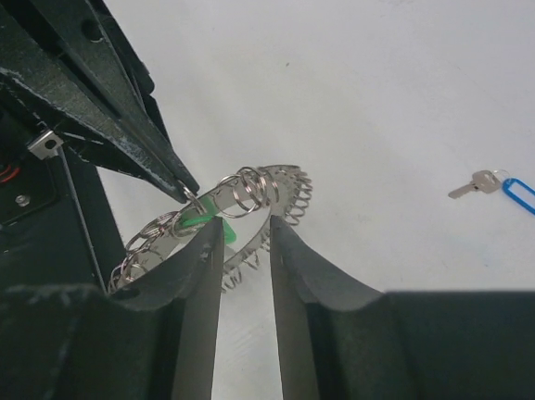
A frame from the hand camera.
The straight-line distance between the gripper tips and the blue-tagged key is 34.2 centimetres.
